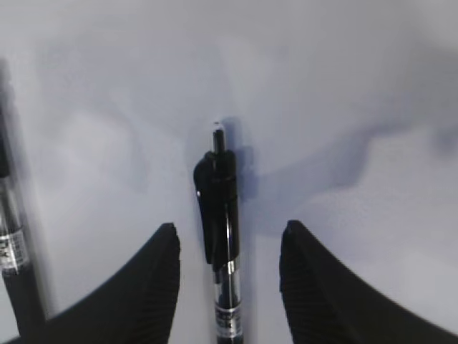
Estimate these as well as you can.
Centering the claw on the pen at 215,180 means moving it 0.004 m to the left and 0.013 m up.
The gripper's remaining advance to be level with the pen at 215,180 is 0.013 m.
